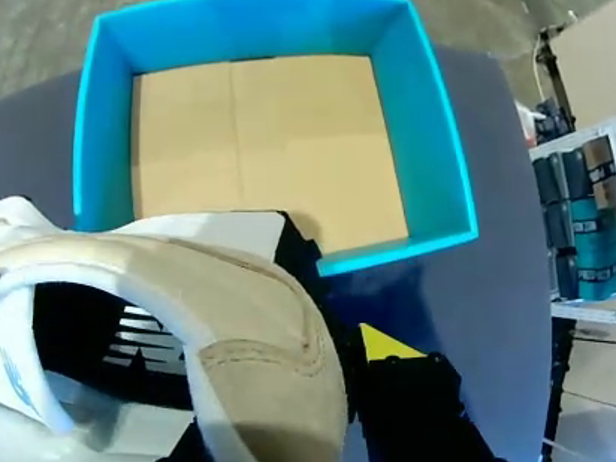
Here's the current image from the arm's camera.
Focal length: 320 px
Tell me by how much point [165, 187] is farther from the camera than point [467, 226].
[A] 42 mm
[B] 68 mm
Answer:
[B]
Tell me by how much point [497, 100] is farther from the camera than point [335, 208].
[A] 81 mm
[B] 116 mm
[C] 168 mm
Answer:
[A]
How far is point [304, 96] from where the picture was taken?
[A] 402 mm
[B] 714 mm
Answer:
[A]
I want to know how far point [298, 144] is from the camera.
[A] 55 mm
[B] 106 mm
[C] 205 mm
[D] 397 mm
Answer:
[D]
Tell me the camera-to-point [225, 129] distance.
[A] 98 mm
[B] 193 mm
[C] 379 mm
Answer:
[C]
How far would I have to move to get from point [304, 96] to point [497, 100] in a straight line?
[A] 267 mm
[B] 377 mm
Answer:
[B]
